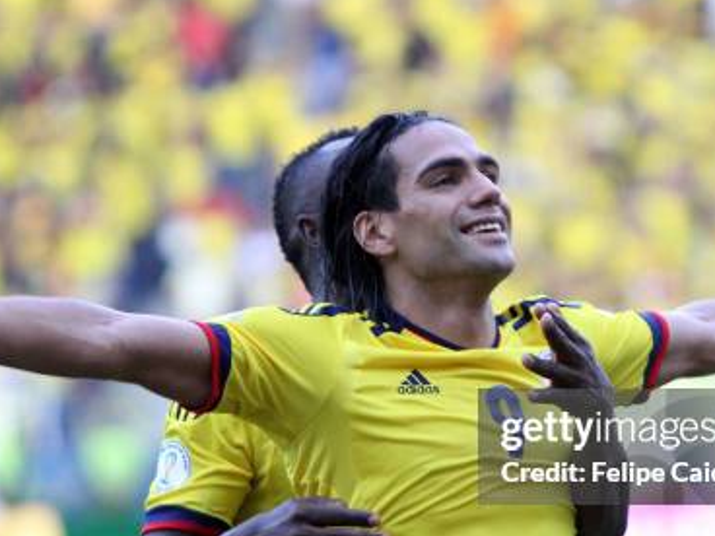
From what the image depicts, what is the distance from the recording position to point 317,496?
8.74m

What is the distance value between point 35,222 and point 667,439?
76.8 ft

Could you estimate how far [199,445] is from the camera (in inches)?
394

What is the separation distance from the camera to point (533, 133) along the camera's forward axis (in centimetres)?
3351

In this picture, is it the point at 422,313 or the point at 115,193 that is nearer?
the point at 422,313

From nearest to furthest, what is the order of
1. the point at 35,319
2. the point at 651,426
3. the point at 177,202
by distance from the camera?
the point at 35,319, the point at 651,426, the point at 177,202

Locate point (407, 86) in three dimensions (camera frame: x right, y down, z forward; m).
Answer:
(0.44, -1.61, 34.27)

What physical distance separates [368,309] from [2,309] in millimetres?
1497

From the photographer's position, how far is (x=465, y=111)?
3395 centimetres

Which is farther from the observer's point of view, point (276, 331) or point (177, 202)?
point (177, 202)

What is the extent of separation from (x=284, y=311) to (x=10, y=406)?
21.6 metres

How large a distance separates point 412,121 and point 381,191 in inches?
10.2

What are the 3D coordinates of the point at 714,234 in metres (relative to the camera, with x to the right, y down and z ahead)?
(2.98, -0.28, 32.40)

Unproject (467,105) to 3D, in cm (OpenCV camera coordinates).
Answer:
(96, -142, 3395)

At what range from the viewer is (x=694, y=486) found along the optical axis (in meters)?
12.3

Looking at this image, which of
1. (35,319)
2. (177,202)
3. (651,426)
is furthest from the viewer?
(177,202)

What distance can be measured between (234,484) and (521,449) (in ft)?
4.53

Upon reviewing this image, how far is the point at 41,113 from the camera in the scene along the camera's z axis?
34811 millimetres

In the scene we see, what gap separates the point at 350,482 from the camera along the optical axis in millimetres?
8729

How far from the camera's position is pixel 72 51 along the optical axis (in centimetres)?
3532

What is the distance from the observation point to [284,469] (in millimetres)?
9964

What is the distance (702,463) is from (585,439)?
260 cm
